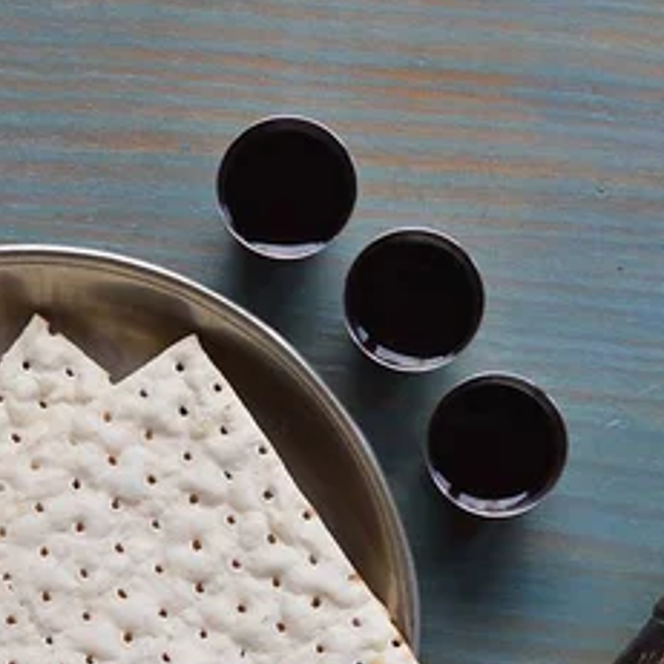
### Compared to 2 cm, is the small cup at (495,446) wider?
Yes.

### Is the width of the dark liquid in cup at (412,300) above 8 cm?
No.

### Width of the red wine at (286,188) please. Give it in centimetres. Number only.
4.3

